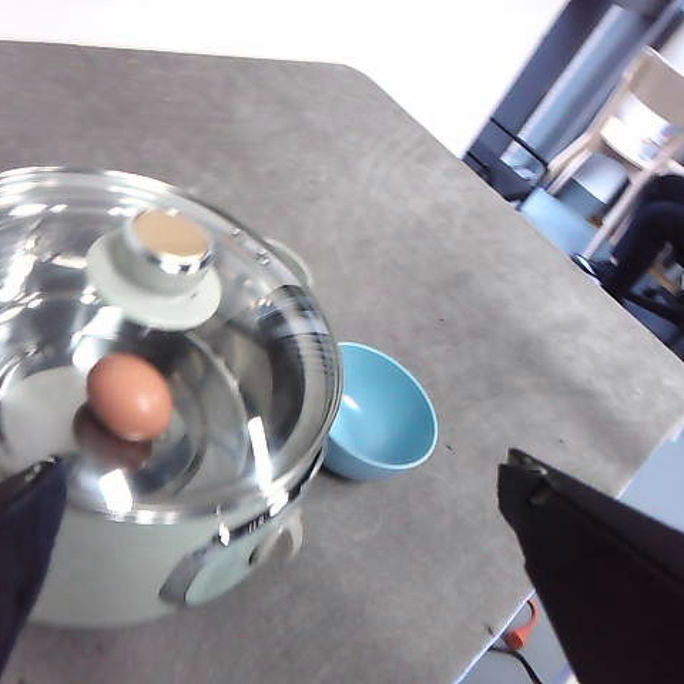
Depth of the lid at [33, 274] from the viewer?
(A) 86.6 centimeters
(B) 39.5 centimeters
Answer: B
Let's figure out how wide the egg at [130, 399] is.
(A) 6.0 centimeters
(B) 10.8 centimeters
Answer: A
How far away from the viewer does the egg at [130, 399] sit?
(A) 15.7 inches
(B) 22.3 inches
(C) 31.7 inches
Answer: A
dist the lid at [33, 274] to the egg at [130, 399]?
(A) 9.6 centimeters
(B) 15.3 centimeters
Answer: A
